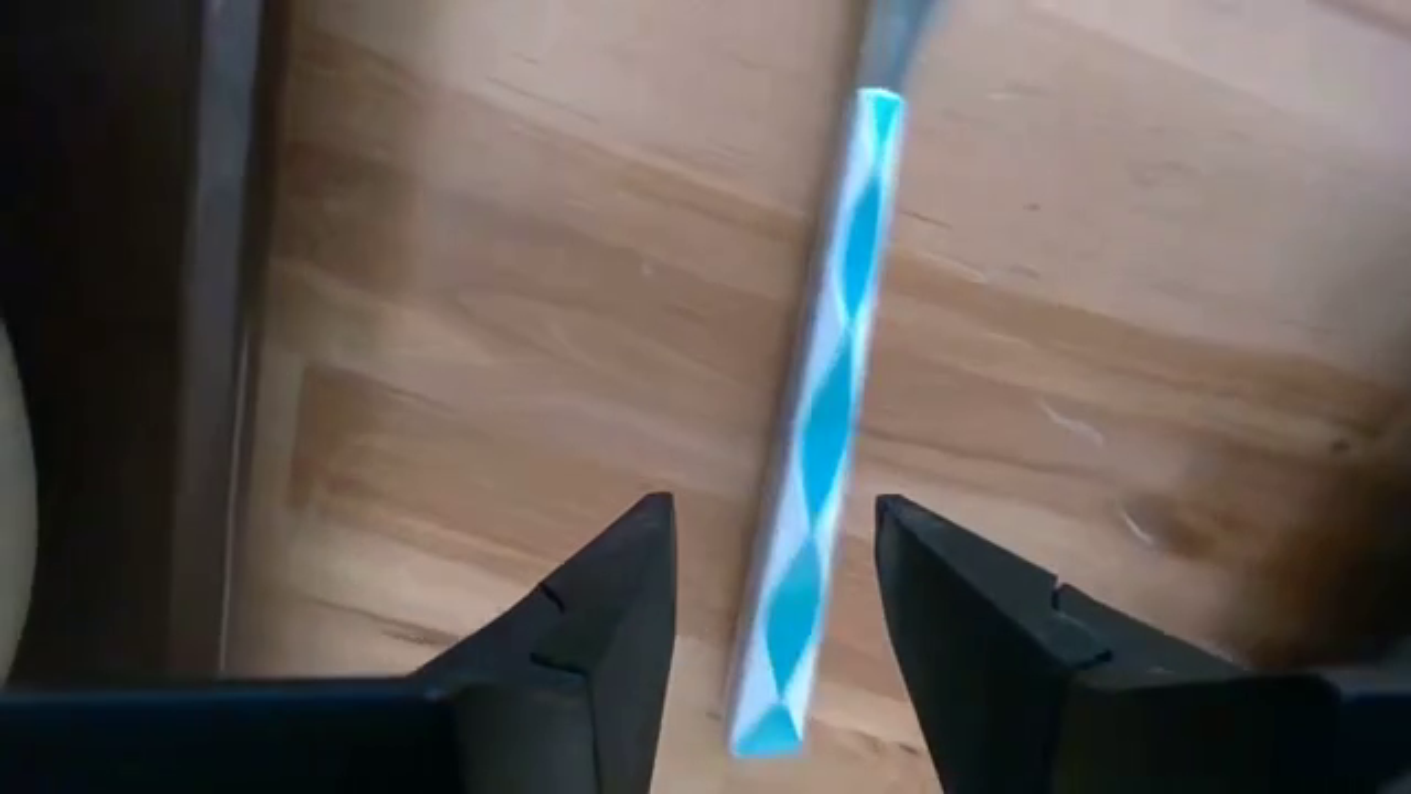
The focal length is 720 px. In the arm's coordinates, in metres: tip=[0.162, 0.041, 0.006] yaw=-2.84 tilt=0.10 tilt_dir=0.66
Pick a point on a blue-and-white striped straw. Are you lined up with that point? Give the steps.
Blue-and-white striped straw: at (821, 398)
Going straight down, the gripper lands at: (786, 450)
Gap right in the picture ≈ 0.005 m
Gap up in the picture ≈ 0.010 m
Picture right, in the arm's axes = (cos(yaw), sin(yaw)) = (cos(-2.84), sin(-2.84)) = (-0.955, -0.297)
Picture up, in the arm's axes = (-sin(yaw), cos(yaw)) = (0.297, -0.955)
Move = gap right × picture right + gap up × picture up = 0.005 × (-0.955, -0.297) + 0.010 × (0.297, -0.955) = (-0.002, -0.011) m
New position = tip + move = (0.162, 0.041) + (-0.002, -0.011) = (0.160, 0.030) m
Distance to move = √((-0.002)² + (-0.011)²) = 0.011 m
Lined up (within 0.02 m)? 0.011 < 0.02, so yes
